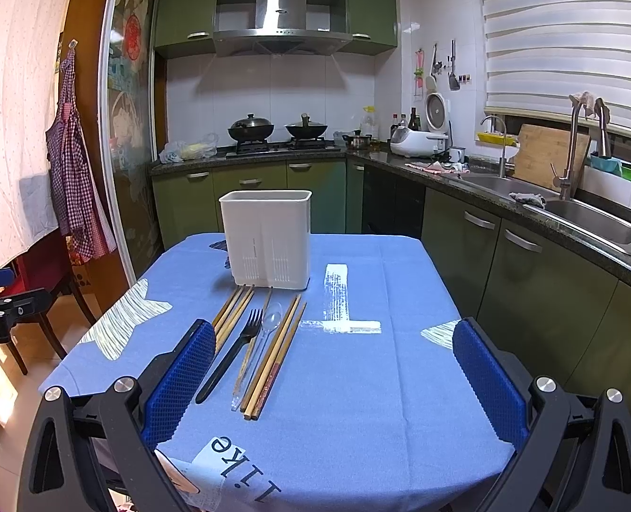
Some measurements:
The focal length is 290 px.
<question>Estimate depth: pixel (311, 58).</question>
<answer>approximately 195 centimeters</answer>
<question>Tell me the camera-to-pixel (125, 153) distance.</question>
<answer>approximately 121 centimeters</answer>
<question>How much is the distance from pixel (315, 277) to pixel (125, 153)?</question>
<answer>approximately 133 centimeters</answer>
